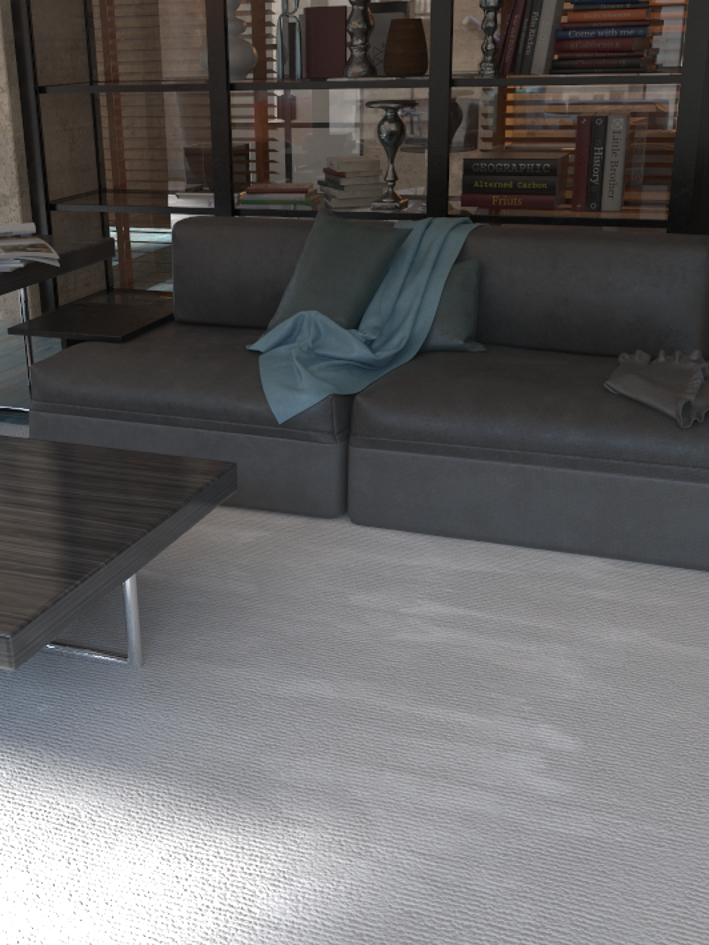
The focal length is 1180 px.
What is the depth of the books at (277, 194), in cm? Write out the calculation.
Endpoints: (240, 196), (318, 196)
Real span ≈ 35.0 cm
Span in pixels = 318 - 240 = 78 px
Distance from the camera = focal length * real span / span in pixels = 1180 * 35.0 / 78 = 529.5 cm
